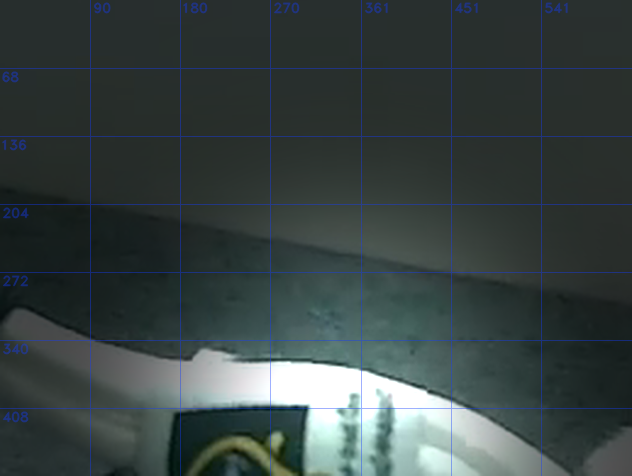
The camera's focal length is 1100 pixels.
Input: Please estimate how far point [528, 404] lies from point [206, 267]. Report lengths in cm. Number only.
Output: 14.4
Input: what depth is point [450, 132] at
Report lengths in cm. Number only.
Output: 47.4
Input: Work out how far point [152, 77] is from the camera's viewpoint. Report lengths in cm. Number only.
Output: 47.1
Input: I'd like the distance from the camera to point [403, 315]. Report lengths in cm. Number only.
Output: 45.7
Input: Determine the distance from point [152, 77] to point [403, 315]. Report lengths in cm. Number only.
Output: 14.8
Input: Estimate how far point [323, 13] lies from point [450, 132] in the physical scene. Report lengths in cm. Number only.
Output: 7.4
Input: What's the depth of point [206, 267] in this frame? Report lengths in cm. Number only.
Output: 46.5
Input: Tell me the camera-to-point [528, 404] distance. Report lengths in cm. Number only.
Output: 41.7
